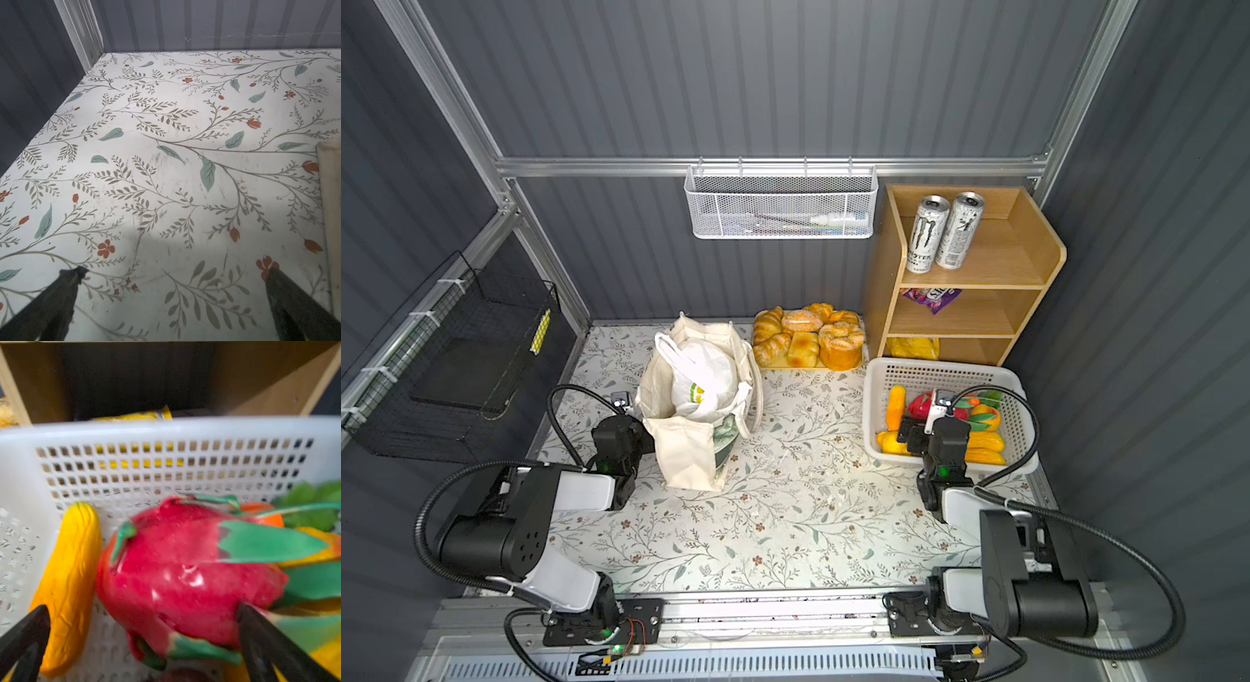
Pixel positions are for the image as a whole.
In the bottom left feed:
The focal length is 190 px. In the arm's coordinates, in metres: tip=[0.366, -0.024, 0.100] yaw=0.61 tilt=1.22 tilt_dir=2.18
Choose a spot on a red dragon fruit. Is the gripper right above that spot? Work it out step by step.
Red dragon fruit: pixel (176, 571)
Spot straight below the gripper: (142, 625)
Error right in the image ≈ 0.018 m
Error up in the image ≈ 0.018 m
Image right, in the arm's axes = (cos(yaw), sin(yaw)) = (cos(0.61), sin(0.61)) = (0.820, 0.573)
Image up, in the arm's axes = (-sin(yaw), cos(yaw)) = (-0.573, 0.820)
Move = error right * image right + error up * image up = 0.018 * (0.820, 0.573) + 0.018 * (-0.573, 0.820) = (0.004, 0.025) m
Target = tip + move = (0.366, -0.024) + (0.004, 0.025) = (0.370, 0.001) m
Length of the move = sqrt(0.004^2 + 0.025^2) = 0.025 m
Lined up (within 0.02 m)? 0.025 >= 0.02, so no
